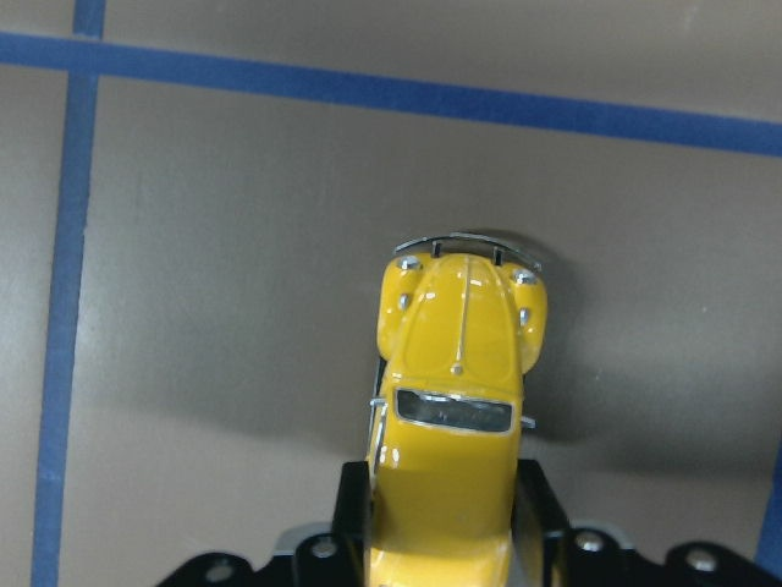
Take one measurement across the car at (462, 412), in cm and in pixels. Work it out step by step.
Physical span ≈ 4.0 cm
Opposite edges: (370, 405), (521, 418)
Span in the image = √((521 - 370)² + (418 - 405)²) = 152 px
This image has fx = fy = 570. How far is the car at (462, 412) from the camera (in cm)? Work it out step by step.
Depth = focal length × physical span / span in the image = 570 × 4.0 / 152 = 15.0 cm
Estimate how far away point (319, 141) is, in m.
0.181
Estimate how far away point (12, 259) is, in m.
0.189
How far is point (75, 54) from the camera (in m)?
0.182
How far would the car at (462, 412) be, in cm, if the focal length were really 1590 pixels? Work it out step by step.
Depth = focal length × physical span / span in the image = 1590 × 4.0 / 152 = 41.8 cm
